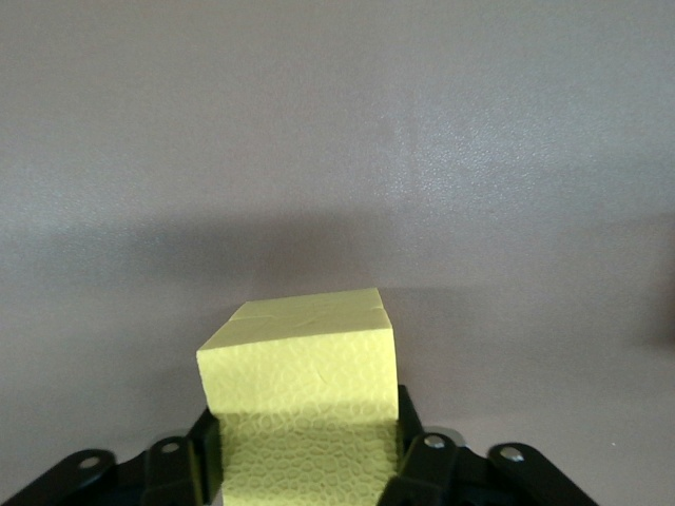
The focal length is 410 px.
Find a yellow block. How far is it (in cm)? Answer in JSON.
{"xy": [299, 369], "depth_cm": 12.7}
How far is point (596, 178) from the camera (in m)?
0.173
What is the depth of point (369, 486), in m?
0.130
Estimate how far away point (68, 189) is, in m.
0.177
